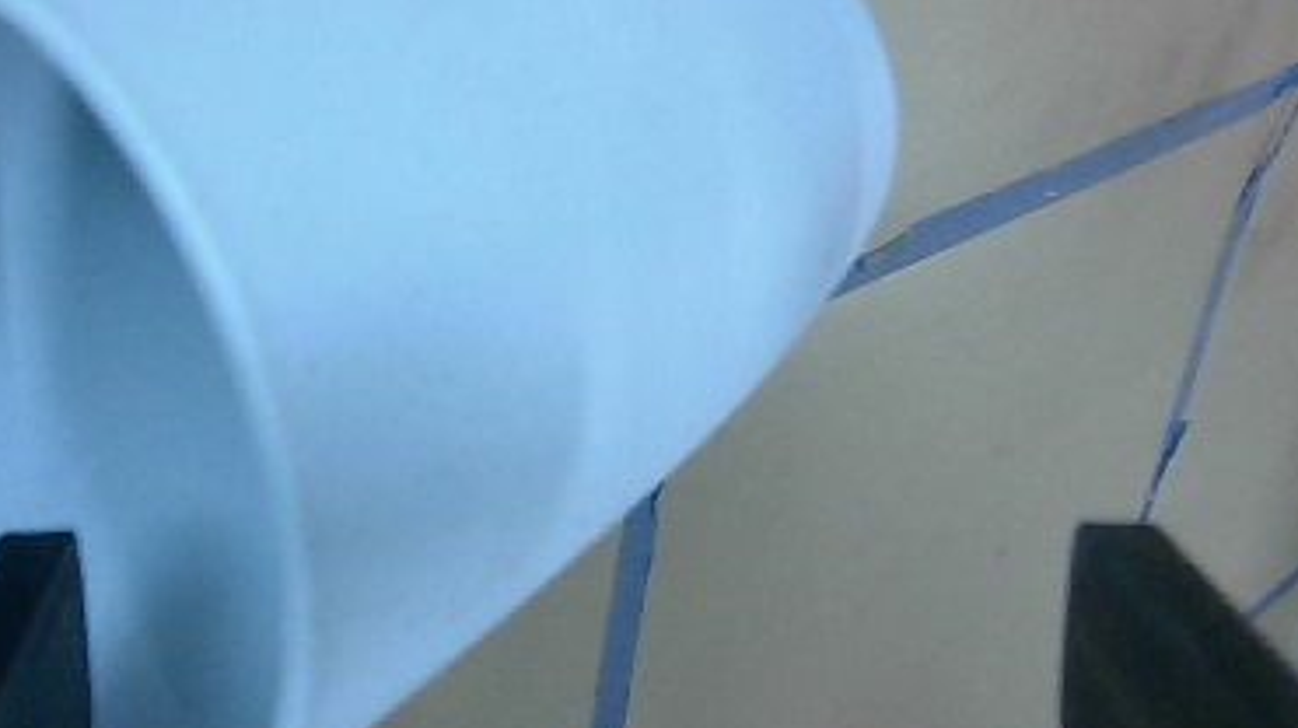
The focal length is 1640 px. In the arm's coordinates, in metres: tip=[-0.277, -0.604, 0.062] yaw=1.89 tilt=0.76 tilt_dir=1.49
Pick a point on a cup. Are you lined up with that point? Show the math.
Cup: at (306, 243)
Where the gripper would land if it went straight down: (573, 556)
Error right in the image ≈ -0.028 m
Error up in the image ≈ 0.046 m
Image right, in the arm's axes = (cos(yaw), sin(yaw)) = (cos(1.89), sin(1.89)) = (-0.314, 0.949)
Image up, in the arm's axes = (-sin(yaw), cos(yaw)) = (-0.949, -0.314)
Move = error right × image right + error up × image up = -0.028 × (-0.314, 0.949) + 0.046 × (-0.949, -0.314) = (-0.035, -0.041) m
Target = tip + move = (-0.277, -0.604) + (-0.035, -0.041) = (-0.312, -0.645) m
Length of the move = √((-0.035)² + (-0.041)²) = 0.054 m
Lined up (within 0.02 m)? 0.054 ≥ 0.02, so no
